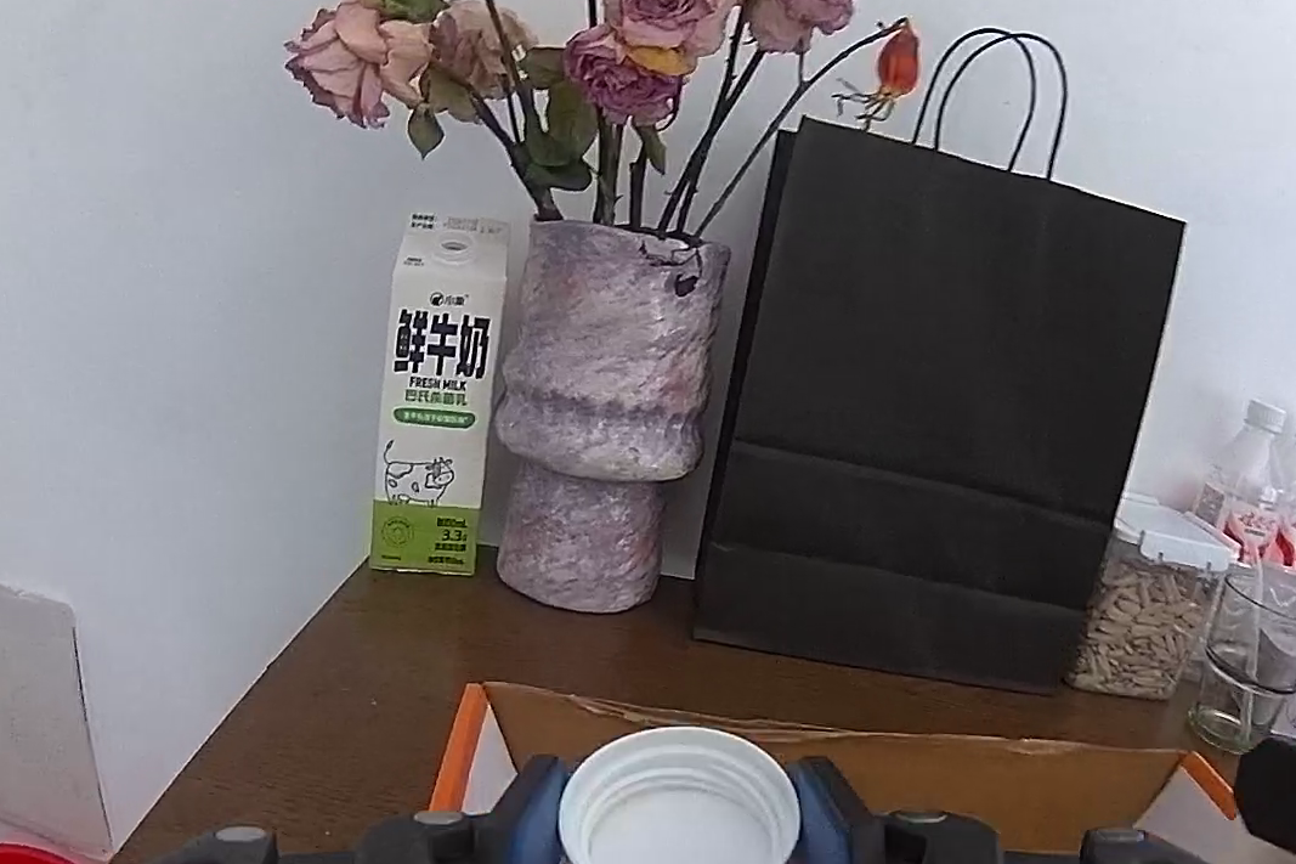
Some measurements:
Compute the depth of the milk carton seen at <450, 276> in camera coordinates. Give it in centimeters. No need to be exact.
roughly 53 cm
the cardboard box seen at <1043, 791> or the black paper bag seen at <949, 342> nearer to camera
the cardboard box
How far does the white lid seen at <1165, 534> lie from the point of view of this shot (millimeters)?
roughly 551 mm
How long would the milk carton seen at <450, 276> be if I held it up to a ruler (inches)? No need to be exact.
roughly 9 in
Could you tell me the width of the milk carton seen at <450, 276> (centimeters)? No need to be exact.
roughly 7 cm
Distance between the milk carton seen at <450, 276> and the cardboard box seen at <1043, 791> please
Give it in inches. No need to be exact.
roughly 18 in
